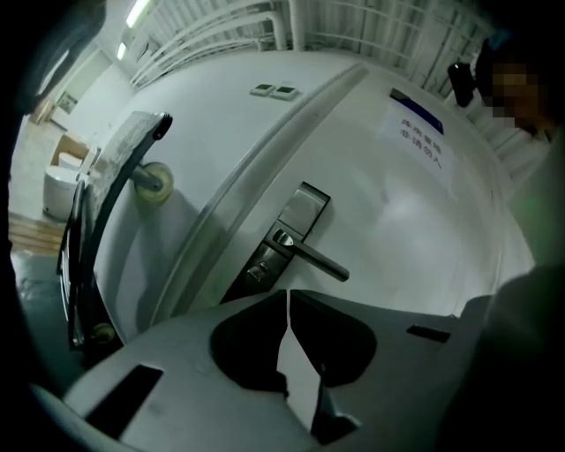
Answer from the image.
How far does the camera sit from the spot at pixel [359, 146]?
A: 170 millimeters
B: 281 millimeters
B
Is the spot at pixel [283, 111] nearer to the camera than the spot at pixel [228, 283], or the other way round?
A: the spot at pixel [283, 111]
B: the spot at pixel [228, 283]
B
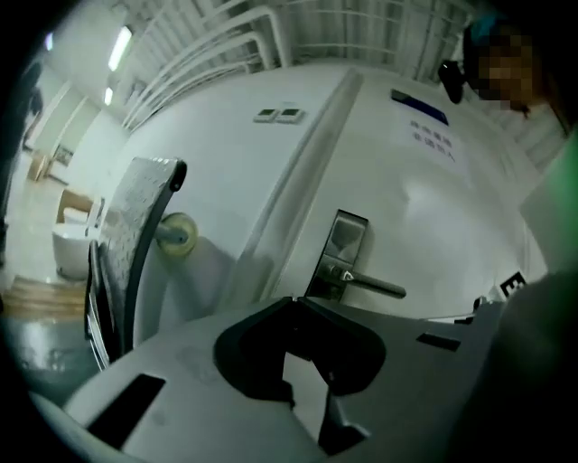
How far does the camera sit from the spot at pixel [224, 214]?
A: 190 millimeters
B: 355 millimeters
B
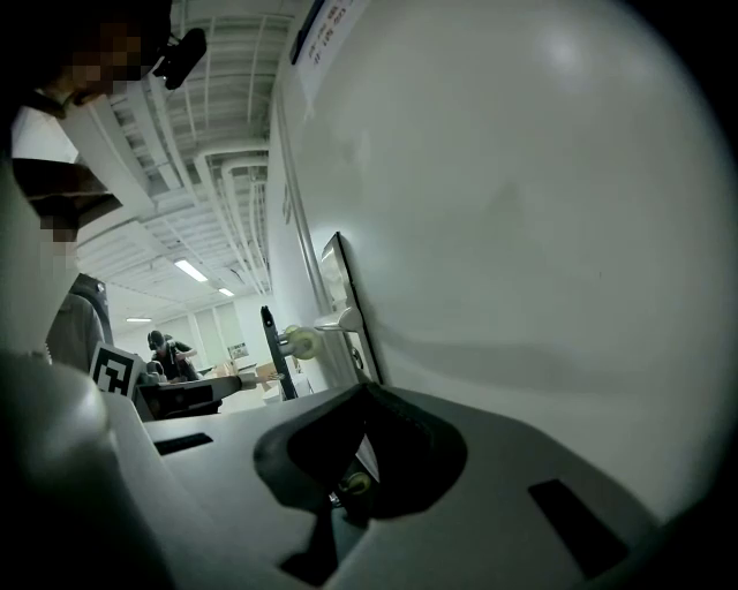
How far does the camera sit from the spot at pixel [369, 211]?
A: 328 millimeters
B: 178 millimeters
B
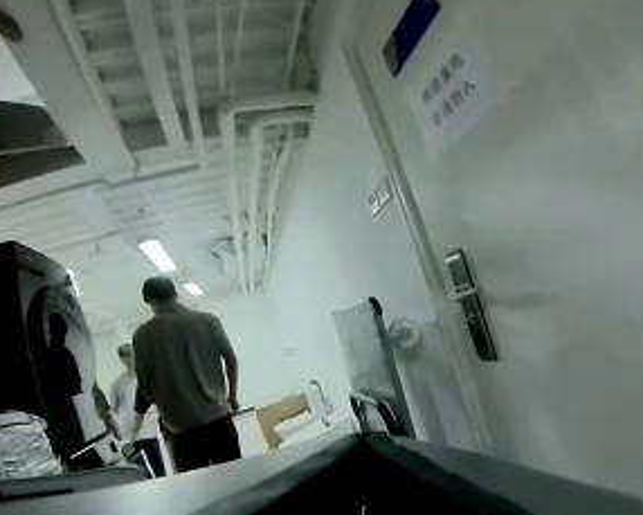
How far does the camera sit from the spot at pixel [228, 158]?
A: 1951 millimeters
B: 3746 millimeters
A
